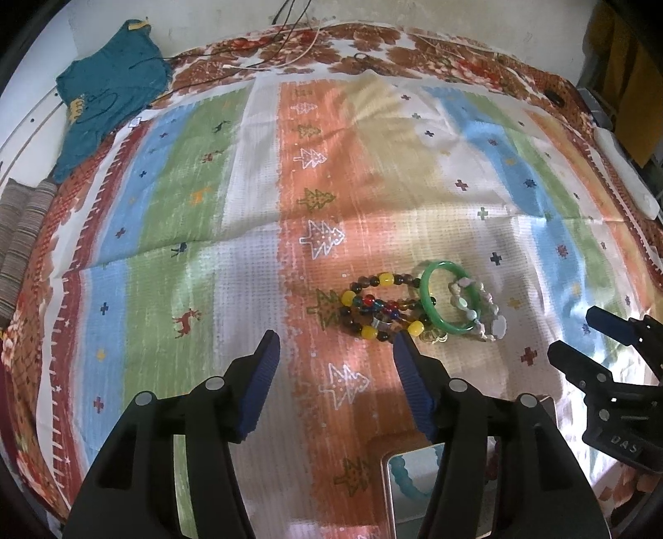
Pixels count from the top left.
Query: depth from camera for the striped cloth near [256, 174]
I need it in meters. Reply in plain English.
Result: The striped cloth near [256, 174] appears at a camera distance of 0.29 meters.
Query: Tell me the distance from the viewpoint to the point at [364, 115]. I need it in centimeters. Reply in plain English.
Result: The point at [364, 115] lies at roughly 35 centimeters from the camera.
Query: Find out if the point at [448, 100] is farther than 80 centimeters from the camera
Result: No
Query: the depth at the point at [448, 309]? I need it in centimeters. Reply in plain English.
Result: The point at [448, 309] sits 23 centimeters from the camera.
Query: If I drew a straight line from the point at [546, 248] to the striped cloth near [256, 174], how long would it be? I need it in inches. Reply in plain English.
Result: The actual distance between the point at [546, 248] and the striped cloth near [256, 174] is close to 15 inches.
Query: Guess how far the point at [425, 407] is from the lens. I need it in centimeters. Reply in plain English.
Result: The depth of the point at [425, 407] is 7 centimeters.
